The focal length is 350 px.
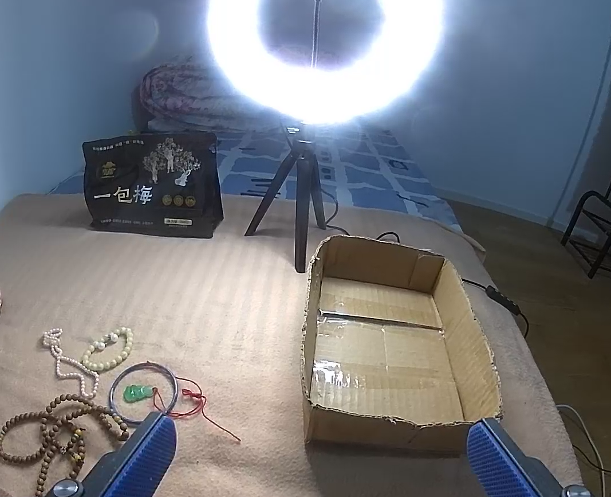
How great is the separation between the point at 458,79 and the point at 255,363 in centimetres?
173.4

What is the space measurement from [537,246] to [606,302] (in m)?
0.470

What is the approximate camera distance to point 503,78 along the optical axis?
4.813 feet

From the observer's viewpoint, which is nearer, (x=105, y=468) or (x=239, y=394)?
(x=105, y=468)

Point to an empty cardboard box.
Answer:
(395, 350)

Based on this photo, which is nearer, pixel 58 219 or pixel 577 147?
pixel 58 219

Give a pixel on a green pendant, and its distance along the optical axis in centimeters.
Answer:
(138, 392), 28.6 centimeters

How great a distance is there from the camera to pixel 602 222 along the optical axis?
142.5 cm

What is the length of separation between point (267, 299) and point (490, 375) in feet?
0.884

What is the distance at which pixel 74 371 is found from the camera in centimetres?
29.4

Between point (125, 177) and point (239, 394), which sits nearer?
point (239, 394)

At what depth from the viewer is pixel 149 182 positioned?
519 millimetres

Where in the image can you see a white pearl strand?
(69, 364)

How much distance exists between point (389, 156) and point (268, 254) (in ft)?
2.645

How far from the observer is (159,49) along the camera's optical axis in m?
1.193

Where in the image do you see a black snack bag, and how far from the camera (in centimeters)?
(152, 181), 51.8 centimeters

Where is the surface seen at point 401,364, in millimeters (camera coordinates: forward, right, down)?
(350, 103, 121)

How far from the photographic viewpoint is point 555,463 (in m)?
0.251

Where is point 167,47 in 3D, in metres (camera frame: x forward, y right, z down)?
(1.259, -0.585, -0.892)

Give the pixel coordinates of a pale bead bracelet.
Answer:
(109,348)

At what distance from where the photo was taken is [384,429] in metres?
0.230

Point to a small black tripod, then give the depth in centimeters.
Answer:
[315,18], 37.0 centimeters

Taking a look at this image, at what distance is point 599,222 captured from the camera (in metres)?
1.378
